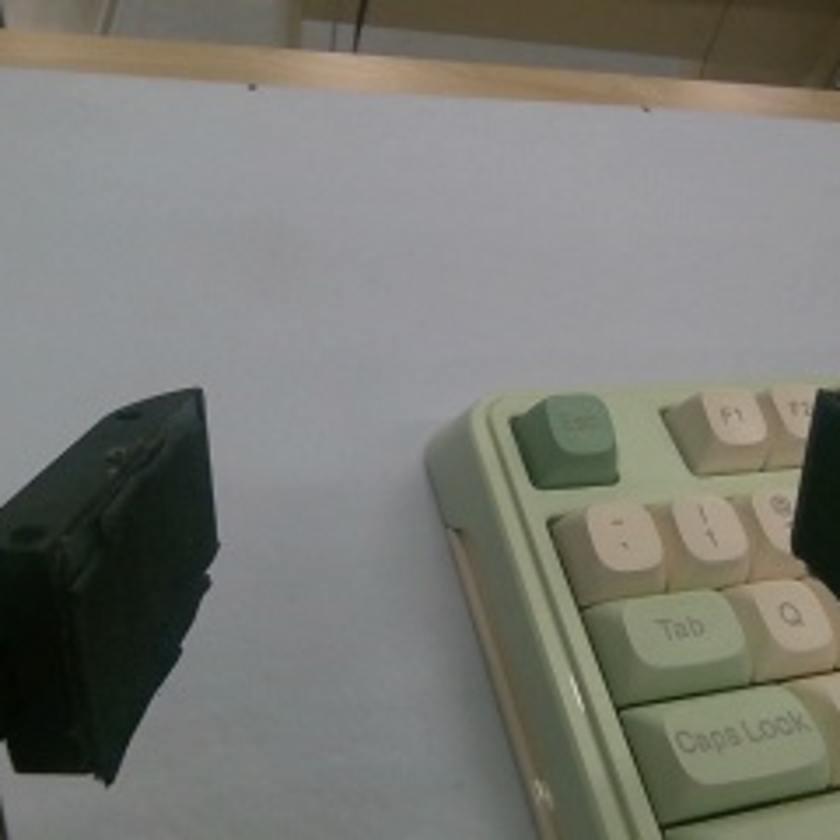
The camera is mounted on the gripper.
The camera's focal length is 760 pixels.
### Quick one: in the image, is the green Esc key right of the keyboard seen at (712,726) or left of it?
left

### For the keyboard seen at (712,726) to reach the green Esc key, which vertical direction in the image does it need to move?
up

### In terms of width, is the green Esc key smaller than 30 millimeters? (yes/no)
yes

